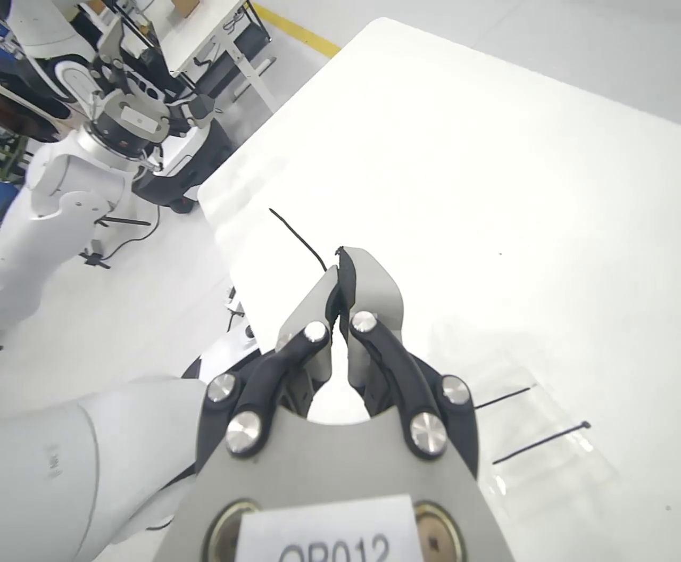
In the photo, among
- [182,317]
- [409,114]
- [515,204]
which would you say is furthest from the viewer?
[182,317]

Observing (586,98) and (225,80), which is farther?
(225,80)

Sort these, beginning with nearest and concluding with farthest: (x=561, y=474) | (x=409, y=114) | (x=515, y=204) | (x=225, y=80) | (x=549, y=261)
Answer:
(x=561, y=474) < (x=549, y=261) < (x=515, y=204) < (x=409, y=114) < (x=225, y=80)

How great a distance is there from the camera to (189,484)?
420 mm

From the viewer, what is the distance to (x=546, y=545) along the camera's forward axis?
21.2 centimetres

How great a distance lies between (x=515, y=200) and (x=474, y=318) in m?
0.160

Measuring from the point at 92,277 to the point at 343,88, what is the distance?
9.359 feet

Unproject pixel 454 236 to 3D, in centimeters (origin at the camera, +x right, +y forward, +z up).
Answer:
(15.0, 32.3, 4.3)

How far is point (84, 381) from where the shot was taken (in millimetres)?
1751

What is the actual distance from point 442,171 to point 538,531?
0.410 metres

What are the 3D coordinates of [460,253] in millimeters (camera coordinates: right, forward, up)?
(153, 314, 20)

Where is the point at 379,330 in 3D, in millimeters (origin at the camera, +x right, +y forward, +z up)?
(13, 84, -22)

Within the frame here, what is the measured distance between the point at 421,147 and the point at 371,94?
17.3 centimetres

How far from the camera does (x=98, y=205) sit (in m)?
0.366

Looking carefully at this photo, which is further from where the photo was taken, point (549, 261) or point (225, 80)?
point (225, 80)

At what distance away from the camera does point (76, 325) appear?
2013mm

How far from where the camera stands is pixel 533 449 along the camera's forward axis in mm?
234

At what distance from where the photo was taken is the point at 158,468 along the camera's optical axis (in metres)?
0.367

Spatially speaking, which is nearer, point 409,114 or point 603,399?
point 603,399

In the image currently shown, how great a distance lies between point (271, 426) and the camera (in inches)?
2.61

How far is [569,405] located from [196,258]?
1.839m

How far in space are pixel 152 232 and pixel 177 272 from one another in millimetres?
570

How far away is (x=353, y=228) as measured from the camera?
1.274 ft
